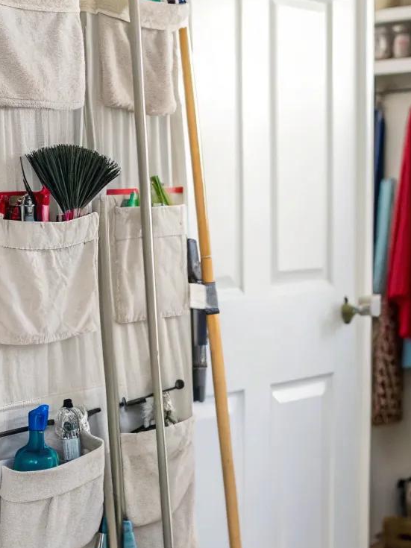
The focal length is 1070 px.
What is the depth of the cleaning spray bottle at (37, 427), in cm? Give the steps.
Edges: (37, 406), (37, 471)
Physical size ≈ 10.9 cm
Apparent size = 471 − 406 = 65 px
Depth = focal length × physical size ÷ apparent size = 1070 × 10.9 ÷ 65 = 179.4 cm
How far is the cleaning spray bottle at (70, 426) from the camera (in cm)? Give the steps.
Edges: (67, 398), (76, 459)
Physical size ≈ 10.7 cm
Apparent size = √((76 − 67)² + (459 − 398)²) = 62 px
Depth = focal length × physical size ÷ apparent size = 1070 × 10.7 ÷ 62 = 184.7 cm
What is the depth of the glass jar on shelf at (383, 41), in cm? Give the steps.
Edges: (381, 25), (382, 60)
Physical size ≈ 11.8 cm
Apparent size = √((382 − 381)² + (60 − 25)²) = 35 px
Depth = focal length × physical size ÷ apparent size = 1070 × 11.8 ÷ 35 = 360.7 cm
